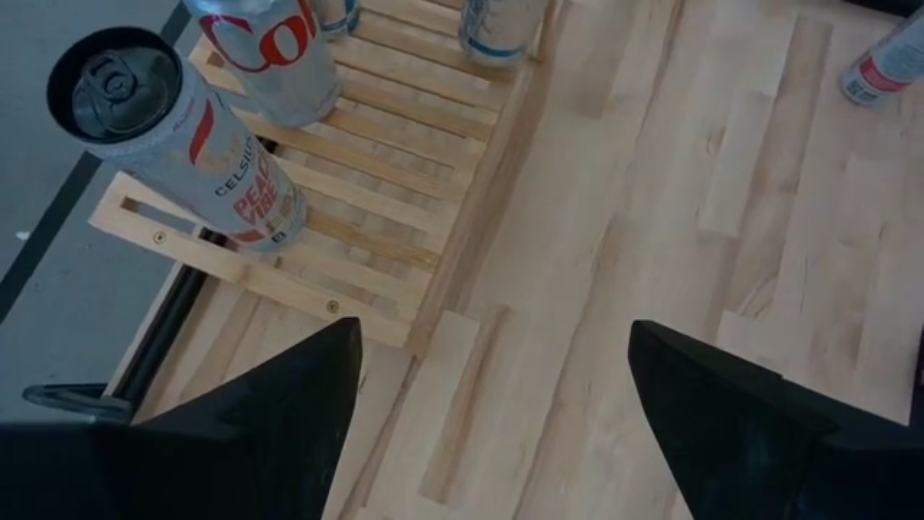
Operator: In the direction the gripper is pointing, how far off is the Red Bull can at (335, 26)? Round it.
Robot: For the fingertips to be even with the Red Bull can at (335, 26), the arm must advance 31 cm.
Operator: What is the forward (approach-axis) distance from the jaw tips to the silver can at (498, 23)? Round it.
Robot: Measured along the approach axis, the fingertips are short of the silver can at (498, 23) by 26 cm.
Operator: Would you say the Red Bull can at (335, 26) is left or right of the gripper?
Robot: Compared with the jaws, the Red Bull can at (335, 26) is off to the left.
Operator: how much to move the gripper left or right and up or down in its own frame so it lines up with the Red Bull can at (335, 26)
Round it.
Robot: Aligning the claw with the Red Bull can at (335, 26) in the gripper's own frame takes 11 cm left and 11 cm up.
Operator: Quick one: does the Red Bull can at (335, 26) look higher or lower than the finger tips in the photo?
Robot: In the photo, the Red Bull can at (335, 26) appears higher than the finger tips.
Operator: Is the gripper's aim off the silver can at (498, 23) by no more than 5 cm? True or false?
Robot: false
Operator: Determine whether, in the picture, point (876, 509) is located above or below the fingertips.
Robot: In the picture, point (876, 509) is below the fingertips.
